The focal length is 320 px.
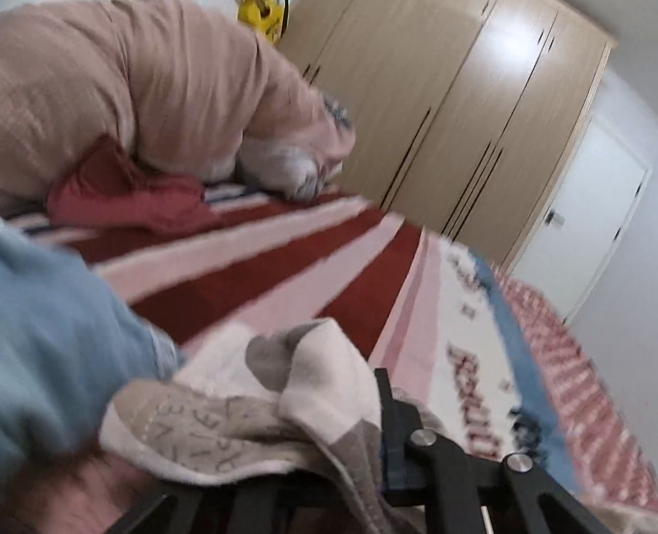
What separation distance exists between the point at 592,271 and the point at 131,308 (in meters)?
3.11

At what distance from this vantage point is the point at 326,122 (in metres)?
0.81

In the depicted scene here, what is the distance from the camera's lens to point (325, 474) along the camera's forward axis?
61mm

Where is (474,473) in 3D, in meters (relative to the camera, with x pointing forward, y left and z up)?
(0.060, -0.036, -0.051)

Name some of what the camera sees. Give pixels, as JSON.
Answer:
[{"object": "pants", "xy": [266, 402]}, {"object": "pink duvet", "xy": [101, 84]}]

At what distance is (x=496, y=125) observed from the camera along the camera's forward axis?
1595 mm

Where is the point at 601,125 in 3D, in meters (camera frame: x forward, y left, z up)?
(1.705, -2.245, 1.299)

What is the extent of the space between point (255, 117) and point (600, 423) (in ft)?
2.98

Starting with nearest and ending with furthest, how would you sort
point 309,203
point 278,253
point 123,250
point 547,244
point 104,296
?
point 104,296 < point 123,250 < point 278,253 < point 309,203 < point 547,244

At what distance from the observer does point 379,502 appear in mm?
58

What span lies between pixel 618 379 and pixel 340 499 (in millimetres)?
2411

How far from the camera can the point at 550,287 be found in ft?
7.42

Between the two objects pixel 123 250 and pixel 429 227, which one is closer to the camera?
pixel 123 250

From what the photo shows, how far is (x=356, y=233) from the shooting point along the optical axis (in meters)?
0.76

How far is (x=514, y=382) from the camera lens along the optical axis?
1.249 ft

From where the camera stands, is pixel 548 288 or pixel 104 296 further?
pixel 548 288

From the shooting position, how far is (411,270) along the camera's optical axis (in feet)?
2.15

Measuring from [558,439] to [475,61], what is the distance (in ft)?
6.73
